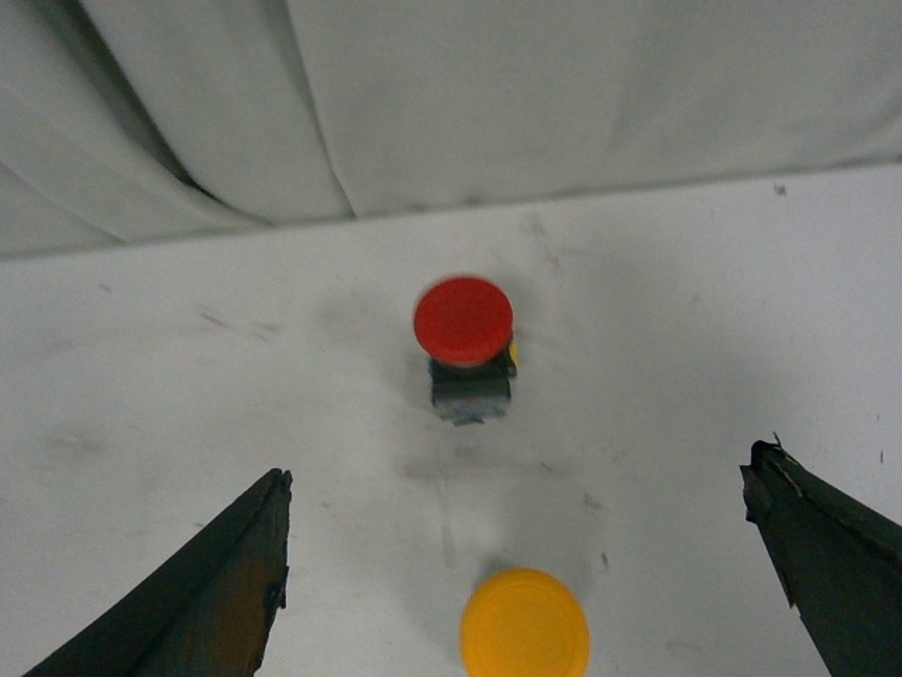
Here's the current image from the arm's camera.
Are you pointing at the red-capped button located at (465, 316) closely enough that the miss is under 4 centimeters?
yep
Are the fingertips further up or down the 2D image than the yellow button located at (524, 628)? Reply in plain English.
In the 2D image, the fingertips appear further up.
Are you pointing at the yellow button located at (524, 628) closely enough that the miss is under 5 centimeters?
nope
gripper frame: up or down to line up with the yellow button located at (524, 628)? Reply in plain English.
In the gripper frame, pointing straight at the yellow button located at (524, 628) requires the gripper to move down.
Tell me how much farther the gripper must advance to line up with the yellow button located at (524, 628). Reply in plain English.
Counting only the direction the gripper points, the yellow button located at (524, 628) is ahead of the jaw tips by 0.025 meters.
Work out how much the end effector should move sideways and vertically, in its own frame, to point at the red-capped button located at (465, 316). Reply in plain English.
To line the gripper up with the red-capped button located at (465, 316) in its own frame, it should move 0.003 meters left and 0.028 meters down.
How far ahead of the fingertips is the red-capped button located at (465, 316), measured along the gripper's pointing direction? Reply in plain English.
To be level with the red-capped button located at (465, 316), the gripper must still advance 0.115 meters.
